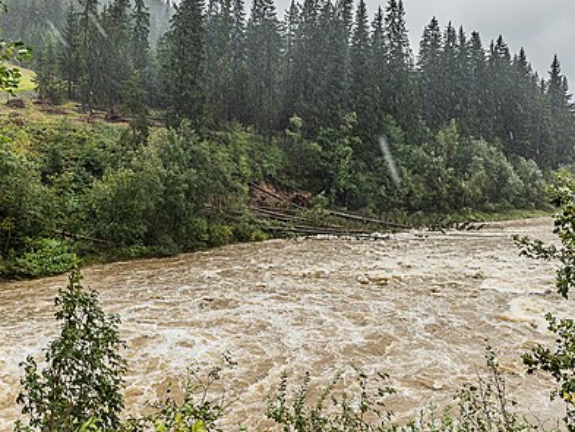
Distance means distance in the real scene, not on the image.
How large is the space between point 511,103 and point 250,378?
79521 mm

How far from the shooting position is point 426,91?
73724 millimetres

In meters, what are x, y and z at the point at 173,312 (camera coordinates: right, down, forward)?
(-4.17, 3.55, 16.60)

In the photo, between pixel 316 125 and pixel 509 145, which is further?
pixel 509 145

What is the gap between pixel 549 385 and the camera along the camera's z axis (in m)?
10.5

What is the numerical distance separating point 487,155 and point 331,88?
76.7 ft

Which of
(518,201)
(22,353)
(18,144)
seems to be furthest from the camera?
(518,201)

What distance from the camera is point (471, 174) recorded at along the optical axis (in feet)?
194

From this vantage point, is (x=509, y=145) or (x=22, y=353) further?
(x=509, y=145)

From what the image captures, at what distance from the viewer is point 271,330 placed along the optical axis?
14805mm

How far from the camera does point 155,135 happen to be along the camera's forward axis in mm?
31786

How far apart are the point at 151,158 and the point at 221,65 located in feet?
108

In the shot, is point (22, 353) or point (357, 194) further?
point (357, 194)

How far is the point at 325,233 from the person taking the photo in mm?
40262

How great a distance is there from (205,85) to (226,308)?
40943mm

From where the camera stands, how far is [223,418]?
9341 millimetres

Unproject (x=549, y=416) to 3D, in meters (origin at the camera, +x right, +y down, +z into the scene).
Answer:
(5.41, 4.13, 9.03)

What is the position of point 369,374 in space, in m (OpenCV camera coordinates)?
(2.10, 4.03, 11.33)

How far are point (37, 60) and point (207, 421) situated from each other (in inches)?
2637

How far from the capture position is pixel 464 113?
72.0 metres

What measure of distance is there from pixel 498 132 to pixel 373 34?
1067 inches

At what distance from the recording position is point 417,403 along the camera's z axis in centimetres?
970

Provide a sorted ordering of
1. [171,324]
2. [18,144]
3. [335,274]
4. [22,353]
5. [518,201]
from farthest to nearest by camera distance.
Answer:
[518,201], [18,144], [335,274], [171,324], [22,353]
